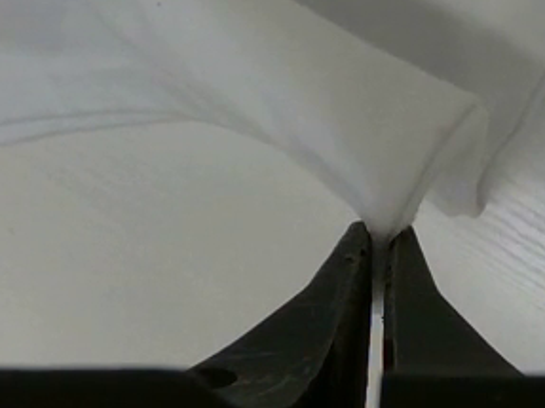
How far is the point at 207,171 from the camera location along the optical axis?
274 millimetres

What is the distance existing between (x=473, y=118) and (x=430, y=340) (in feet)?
0.50

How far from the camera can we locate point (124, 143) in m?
0.28

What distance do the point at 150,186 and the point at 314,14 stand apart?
0.307 ft

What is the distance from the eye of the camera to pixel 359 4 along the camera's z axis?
0.740ft

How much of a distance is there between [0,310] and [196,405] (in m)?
0.32

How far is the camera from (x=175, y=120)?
26.6cm

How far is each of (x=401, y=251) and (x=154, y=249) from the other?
18.8 centimetres

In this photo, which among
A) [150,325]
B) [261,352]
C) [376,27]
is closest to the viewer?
[261,352]

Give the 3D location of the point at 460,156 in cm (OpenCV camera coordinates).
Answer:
(6.0, -1.5, 23.5)

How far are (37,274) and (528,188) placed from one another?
0.20 m

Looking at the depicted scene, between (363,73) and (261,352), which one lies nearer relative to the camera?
(261,352)

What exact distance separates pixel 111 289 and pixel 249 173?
3.35 inches

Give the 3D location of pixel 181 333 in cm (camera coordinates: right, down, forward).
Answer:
(-3.5, 5.2, 31.8)

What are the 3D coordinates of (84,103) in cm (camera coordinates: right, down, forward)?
(-6.4, -3.5, 27.2)

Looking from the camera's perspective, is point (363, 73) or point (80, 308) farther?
point (80, 308)

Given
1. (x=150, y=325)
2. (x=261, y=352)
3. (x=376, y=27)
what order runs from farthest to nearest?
(x=150, y=325) > (x=376, y=27) > (x=261, y=352)

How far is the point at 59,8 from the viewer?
246 mm

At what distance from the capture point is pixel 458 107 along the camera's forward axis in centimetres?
22.2

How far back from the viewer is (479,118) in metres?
0.23

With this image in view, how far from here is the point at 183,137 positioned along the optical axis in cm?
26.9

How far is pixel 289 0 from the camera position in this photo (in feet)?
0.76
